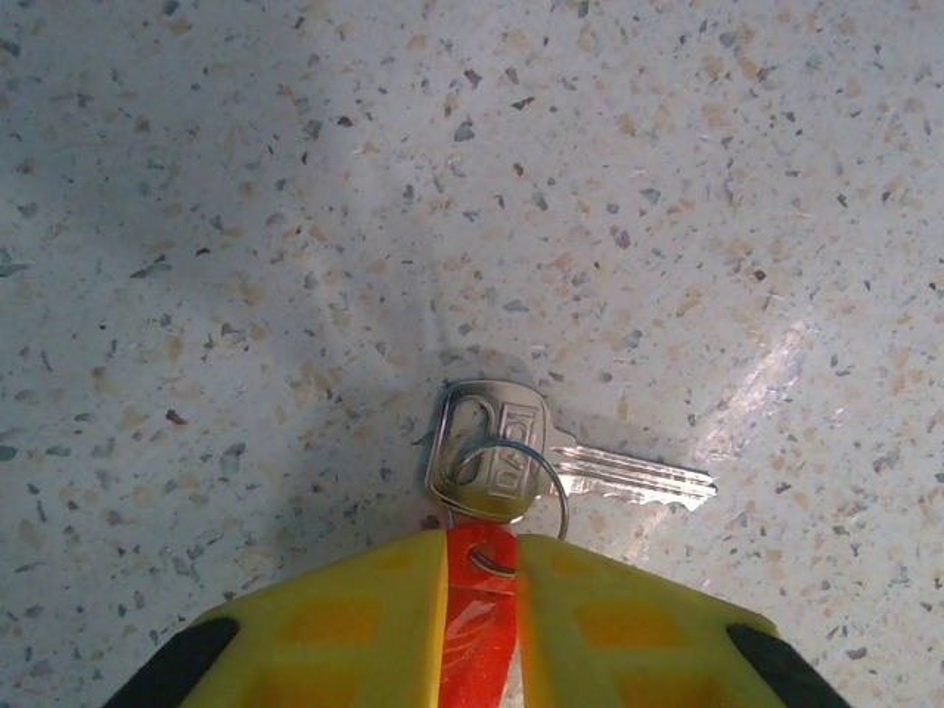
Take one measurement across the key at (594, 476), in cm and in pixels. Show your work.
Real span: about 5.1 cm
Endpoints: (435, 434), (699, 504)
Apparent span = sqrt((699 - 435)^2 + (504 - 434)^2) = 273 px
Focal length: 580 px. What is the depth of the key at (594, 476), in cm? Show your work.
Depth = focal length * real span / apparent span = 580 * 5.1 / 273 = 10.8 cm
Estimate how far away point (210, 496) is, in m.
0.100
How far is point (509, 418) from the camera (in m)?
0.103
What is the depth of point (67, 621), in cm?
9.8
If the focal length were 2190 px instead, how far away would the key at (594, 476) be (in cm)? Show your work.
Depth = focal length * real span / apparent span = 2190 * 5.1 / 273 = 40.9 cm
